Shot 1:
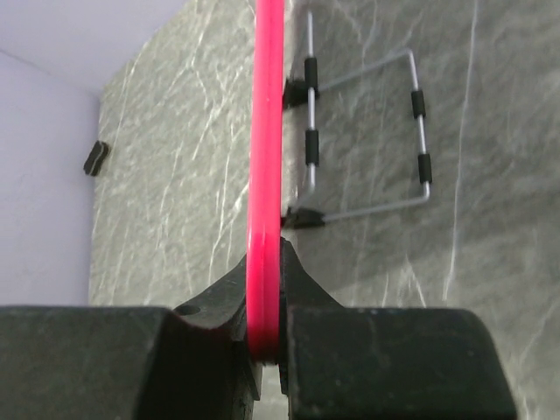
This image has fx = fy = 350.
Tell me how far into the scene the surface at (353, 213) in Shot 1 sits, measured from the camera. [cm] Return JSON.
{"answer_cm": 34}
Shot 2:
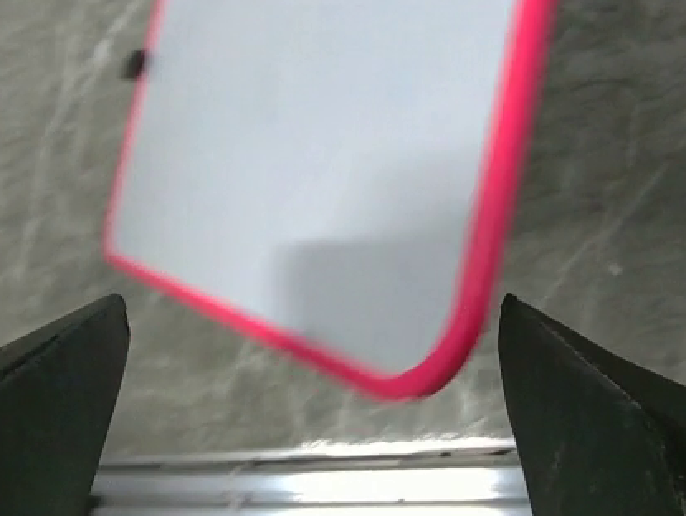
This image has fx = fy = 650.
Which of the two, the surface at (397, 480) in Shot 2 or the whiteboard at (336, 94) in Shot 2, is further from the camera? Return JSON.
{"answer": "surface at (397, 480) in Shot 2"}
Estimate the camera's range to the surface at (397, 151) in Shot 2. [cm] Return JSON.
{"answer_cm": 16}
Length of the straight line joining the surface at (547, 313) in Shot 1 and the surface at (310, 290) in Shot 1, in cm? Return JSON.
{"answer_cm": 23}
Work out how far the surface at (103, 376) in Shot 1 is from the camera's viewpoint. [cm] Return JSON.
{"answer_cm": 3}
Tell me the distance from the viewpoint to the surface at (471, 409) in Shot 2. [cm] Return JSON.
{"answer_cm": 32}
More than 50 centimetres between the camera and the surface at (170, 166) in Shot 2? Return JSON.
{"answer": false}
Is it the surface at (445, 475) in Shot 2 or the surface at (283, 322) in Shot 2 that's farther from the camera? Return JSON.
{"answer": "surface at (445, 475) in Shot 2"}
